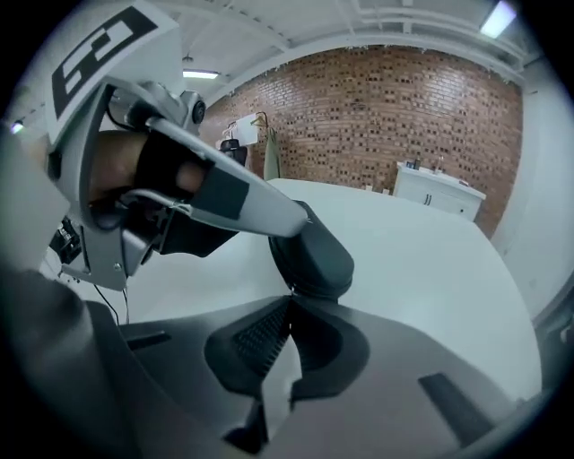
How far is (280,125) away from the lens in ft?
6.94

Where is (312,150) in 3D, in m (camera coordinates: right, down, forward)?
(0.416, -1.350, 2.045)

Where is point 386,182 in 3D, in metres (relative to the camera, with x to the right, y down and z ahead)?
(1.401, -0.696, 1.625)

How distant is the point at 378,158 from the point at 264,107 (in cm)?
226.0

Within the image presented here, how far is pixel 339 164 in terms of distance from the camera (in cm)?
191.6

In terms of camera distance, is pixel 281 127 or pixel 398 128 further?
pixel 281 127

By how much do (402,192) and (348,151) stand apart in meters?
0.99

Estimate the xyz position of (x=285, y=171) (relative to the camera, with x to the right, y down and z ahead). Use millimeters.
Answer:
(-37, -1179, 2555)

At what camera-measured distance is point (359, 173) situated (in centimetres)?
180.6

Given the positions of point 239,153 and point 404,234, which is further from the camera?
point 239,153

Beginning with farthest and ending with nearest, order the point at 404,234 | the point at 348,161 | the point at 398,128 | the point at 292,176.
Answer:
the point at 292,176 → the point at 348,161 → the point at 398,128 → the point at 404,234

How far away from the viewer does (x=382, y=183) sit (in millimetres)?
1663

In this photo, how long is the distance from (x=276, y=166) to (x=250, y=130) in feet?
2.66

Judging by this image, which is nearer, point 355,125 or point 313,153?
point 355,125

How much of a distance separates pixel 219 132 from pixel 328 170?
3264 mm

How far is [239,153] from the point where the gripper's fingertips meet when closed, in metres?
2.48

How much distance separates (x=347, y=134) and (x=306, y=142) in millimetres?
693

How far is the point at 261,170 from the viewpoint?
2800 millimetres

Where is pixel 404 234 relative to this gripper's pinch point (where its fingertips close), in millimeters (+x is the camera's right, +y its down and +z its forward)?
(241, -47, 118)

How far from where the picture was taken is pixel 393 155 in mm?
1397

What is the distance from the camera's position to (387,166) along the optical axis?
1.51m

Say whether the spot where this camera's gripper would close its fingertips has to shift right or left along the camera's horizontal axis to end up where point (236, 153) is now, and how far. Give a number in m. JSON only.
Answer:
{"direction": "left", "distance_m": 0.837}

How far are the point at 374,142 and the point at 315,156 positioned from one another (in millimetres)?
941

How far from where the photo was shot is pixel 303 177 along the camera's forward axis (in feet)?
7.89

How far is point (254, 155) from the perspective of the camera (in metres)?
2.69

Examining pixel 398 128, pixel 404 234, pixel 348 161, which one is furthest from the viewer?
pixel 348 161
